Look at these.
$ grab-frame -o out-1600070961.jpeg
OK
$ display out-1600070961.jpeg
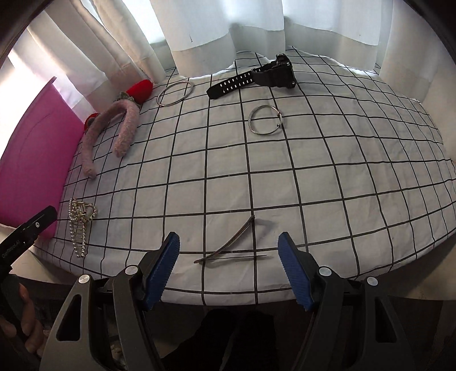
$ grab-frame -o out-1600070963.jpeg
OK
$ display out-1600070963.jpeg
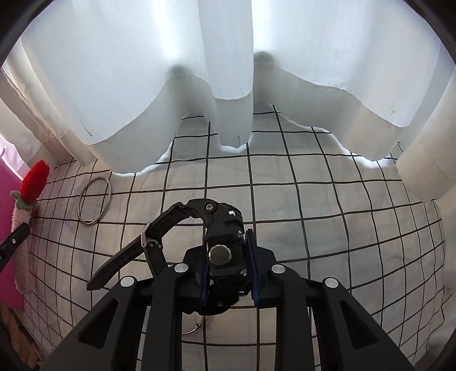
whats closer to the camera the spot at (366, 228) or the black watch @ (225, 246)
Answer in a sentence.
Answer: It looks like the black watch @ (225, 246) is nearer.
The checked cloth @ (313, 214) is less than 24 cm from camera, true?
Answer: yes
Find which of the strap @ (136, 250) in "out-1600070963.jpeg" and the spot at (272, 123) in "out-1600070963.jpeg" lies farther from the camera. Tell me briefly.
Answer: The spot at (272, 123) in "out-1600070963.jpeg", I'd say.
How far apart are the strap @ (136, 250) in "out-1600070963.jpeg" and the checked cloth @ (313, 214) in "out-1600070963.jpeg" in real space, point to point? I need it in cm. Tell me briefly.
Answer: Around 16.5 cm, point to point.
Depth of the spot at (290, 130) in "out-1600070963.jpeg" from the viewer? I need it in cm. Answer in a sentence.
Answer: It's 21.4 cm away.
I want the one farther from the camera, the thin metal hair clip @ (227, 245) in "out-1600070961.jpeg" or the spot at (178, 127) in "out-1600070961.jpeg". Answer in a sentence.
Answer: It would be the spot at (178, 127) in "out-1600070961.jpeg".
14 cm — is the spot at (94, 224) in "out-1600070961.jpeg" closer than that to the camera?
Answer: no
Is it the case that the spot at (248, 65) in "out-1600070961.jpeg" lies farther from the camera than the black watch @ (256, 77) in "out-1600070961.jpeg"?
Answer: yes
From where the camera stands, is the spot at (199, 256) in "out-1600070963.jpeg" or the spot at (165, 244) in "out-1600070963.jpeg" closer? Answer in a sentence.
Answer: The spot at (199, 256) in "out-1600070963.jpeg" is closest.
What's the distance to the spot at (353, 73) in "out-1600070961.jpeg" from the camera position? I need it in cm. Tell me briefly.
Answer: Estimated at 22.1 cm.
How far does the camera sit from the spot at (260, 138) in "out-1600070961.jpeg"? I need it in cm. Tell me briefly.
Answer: Around 19.9 cm.
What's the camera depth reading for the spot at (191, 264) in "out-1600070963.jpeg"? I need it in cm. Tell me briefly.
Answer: Maybe 8.3 cm.
